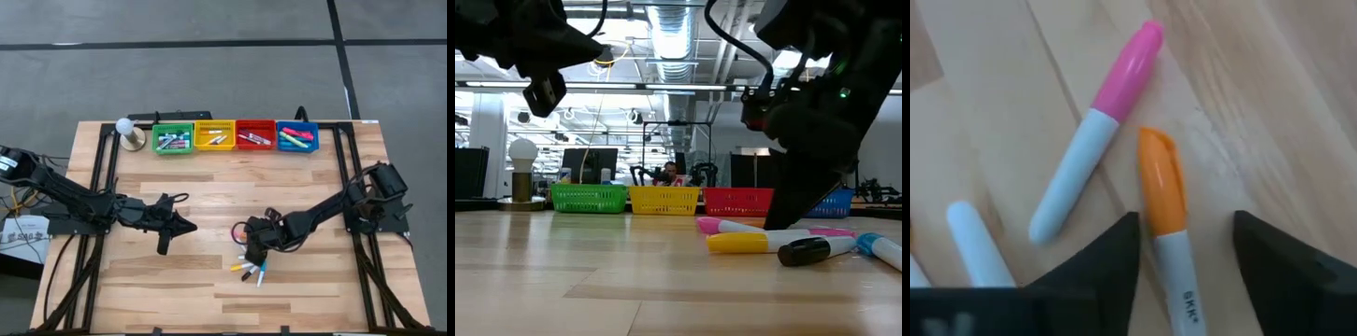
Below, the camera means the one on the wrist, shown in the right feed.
(1) left/right + up/down from the tool axis to the pink-capped marker at pixel (x=1095, y=131)
No need to be exact.
Solution: In the plane normal to the approach direction, the tool must move to align with the pink-capped marker at pixel (x=1095, y=131) by 29 mm to the left and 34 mm up.
(2) Next target the orange-capped marker at pixel (x=1166, y=210): what gripper-frame move gets the fingertips there? No need to be exact.
Solution: Expressed in the hand's own frame, the displacement to the orange-capped marker at pixel (x=1166, y=210) is 8 mm to the left, 13 mm up and 16 mm back.
